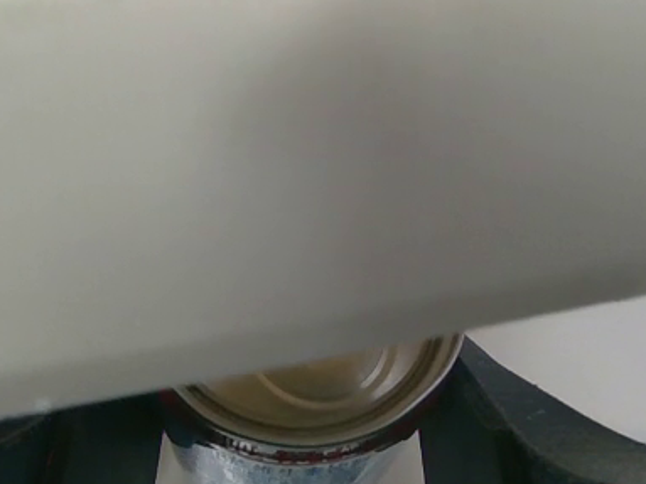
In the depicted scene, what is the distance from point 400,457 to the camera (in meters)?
0.225

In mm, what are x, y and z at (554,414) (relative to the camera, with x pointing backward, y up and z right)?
(-87, -23, 31)

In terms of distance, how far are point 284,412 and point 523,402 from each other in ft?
0.114

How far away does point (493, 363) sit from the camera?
10.8 centimetres

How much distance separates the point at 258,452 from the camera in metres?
0.096

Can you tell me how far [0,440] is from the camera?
0.074 meters

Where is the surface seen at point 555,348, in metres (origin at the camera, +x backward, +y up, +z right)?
(-0.256, -0.041, 0.091)

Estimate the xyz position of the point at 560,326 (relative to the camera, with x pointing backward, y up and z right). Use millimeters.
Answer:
(-262, -34, 95)

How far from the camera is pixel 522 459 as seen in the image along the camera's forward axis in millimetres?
70

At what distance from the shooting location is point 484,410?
0.089m

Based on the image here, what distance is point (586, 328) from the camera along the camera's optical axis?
0.862 ft

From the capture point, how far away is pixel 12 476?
0.226 ft

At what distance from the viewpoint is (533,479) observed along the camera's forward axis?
6.4cm
